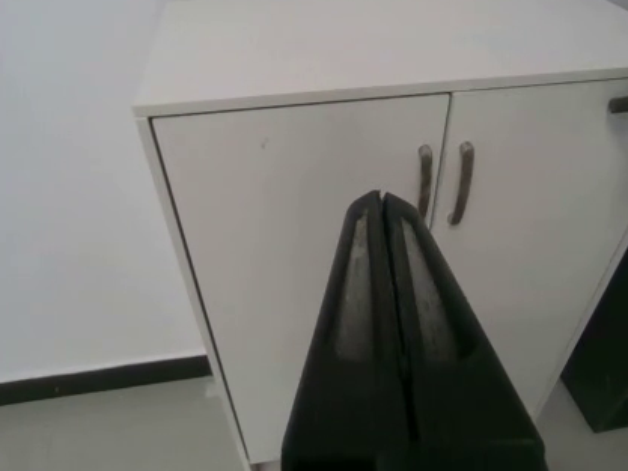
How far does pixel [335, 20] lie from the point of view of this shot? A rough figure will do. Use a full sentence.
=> Pixel [335, 20] appears at a camera distance of 43 centimeters.
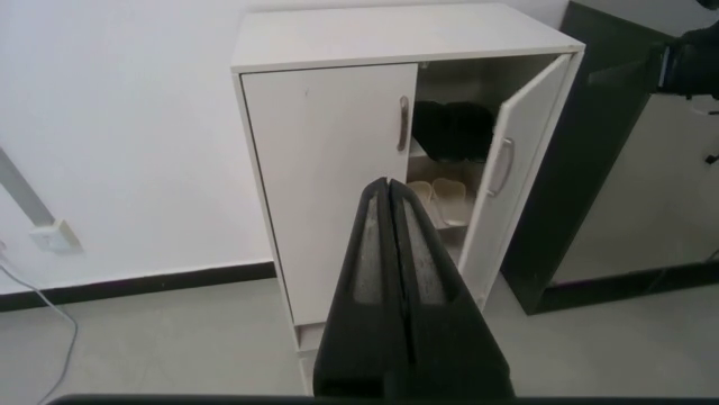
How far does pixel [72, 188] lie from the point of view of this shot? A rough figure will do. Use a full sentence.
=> Pixel [72, 188] appears at a camera distance of 73 centimeters.
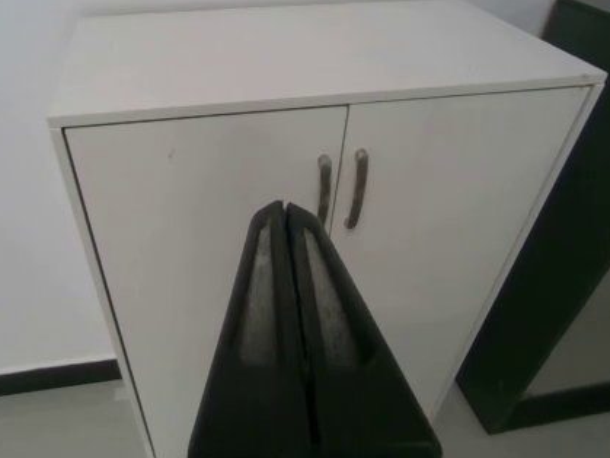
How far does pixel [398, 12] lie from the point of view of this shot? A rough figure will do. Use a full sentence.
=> Pixel [398, 12] appears at a camera distance of 53 centimeters.
